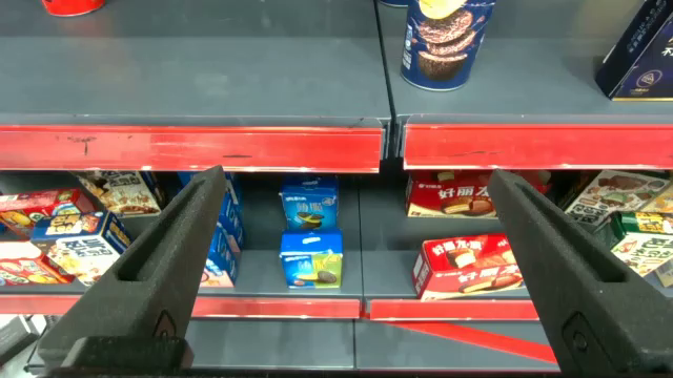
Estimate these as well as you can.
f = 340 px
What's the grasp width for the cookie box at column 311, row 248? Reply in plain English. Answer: About 9.6 cm across.
